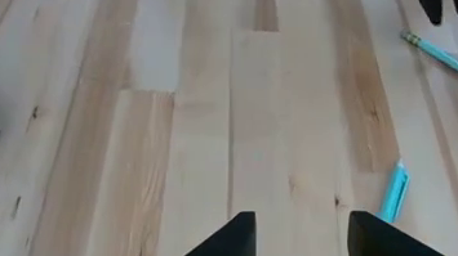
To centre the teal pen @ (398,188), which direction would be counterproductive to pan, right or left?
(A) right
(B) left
B
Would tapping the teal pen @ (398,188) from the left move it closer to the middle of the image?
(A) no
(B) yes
A
